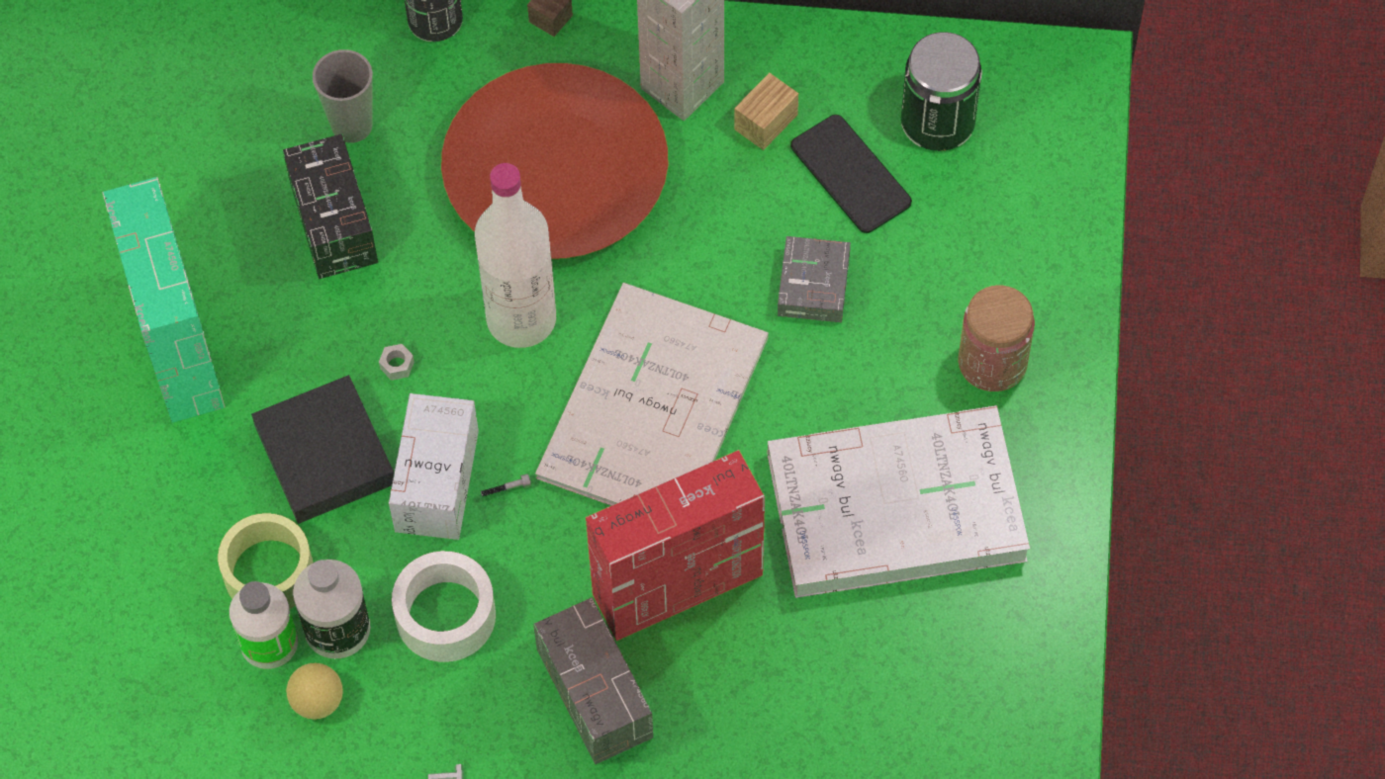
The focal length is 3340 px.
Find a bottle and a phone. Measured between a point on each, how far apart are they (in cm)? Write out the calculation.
Bottle: pixel (514, 264), depth: about 344.3 cm
Phone: pixel (851, 173), depth: about 369.4 cm
Difference in the image plane: about 37.5 cm
Depth difference = 369.4 - 344.3 = 25.1 cm
Straight-line distance = sqrt(difference in the image plane^2 + depth difference^2) = sqrt(37.5^2 + 25.1^2) = 45.1 cm
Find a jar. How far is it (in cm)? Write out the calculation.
Location: (996, 338)
Opposite edges: (962, 332), (1030, 343)
Span in pixels = sqrt((1030 - 962)^2 + (343 - 332)^2) = 69 px
Actual span: about 7.2 cm
Depth = focal length * actual span / span in pixels = 3340 * 7.2 / 69 = 348.5 cm
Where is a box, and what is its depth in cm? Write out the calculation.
Location: (330, 206)
Opposite edges: (311, 141), (350, 270)
Span in pixels = sqrt((350 - 311)^2 + (270 - 141)^2) = 135 px
Actual span: about 14.6 cm
Depth = focal length * actual span / span in pixels = 3340 * 14.6 / 135 = 361.2 cm
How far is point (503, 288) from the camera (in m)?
3.49
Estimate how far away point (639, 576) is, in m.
3.34
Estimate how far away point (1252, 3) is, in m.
4.82
